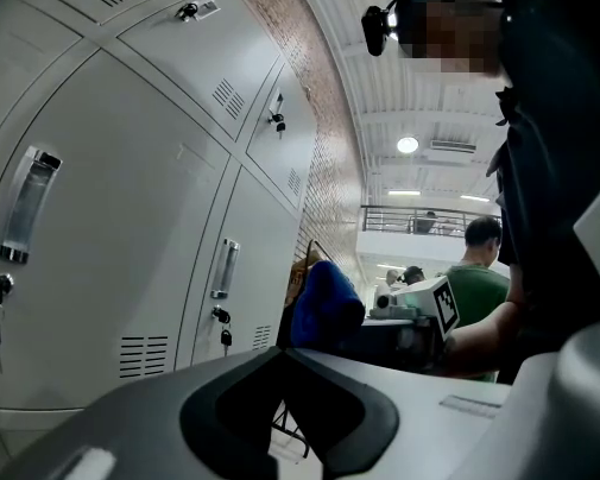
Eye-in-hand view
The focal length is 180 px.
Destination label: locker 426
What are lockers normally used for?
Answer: They are used to store belongings securely.
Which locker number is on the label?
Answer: The label says locker 426.
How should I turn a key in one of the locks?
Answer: Grip the key by its head and turn it gently without forcing it.
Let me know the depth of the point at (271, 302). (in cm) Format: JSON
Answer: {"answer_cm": 43.4}
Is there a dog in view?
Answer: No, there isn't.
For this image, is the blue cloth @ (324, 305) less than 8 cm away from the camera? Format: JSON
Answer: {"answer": false}
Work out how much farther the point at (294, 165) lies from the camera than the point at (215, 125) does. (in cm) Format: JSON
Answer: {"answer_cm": 26.5}
